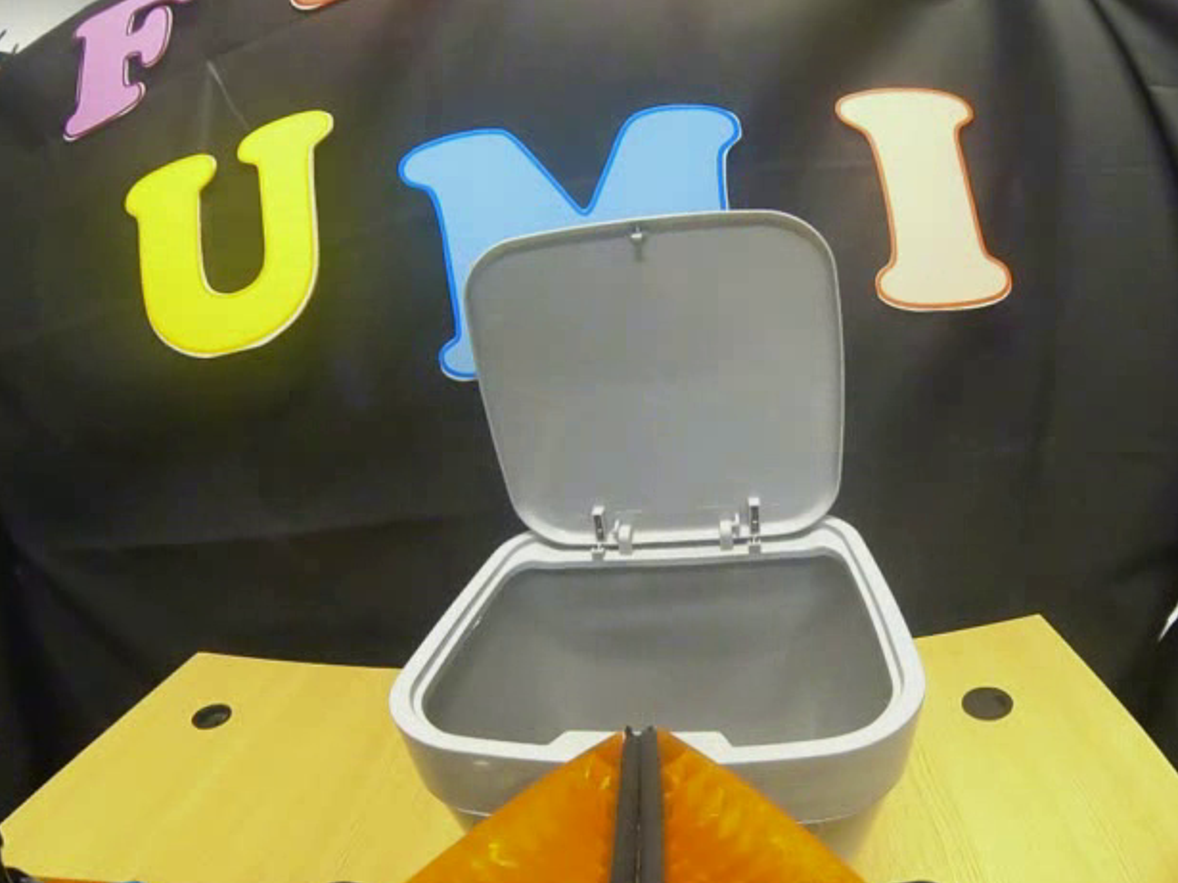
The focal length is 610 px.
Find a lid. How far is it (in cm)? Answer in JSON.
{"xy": [652, 320], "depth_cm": 31.1}
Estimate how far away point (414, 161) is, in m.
0.508
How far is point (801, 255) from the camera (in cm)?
29.3
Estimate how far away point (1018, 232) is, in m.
0.554
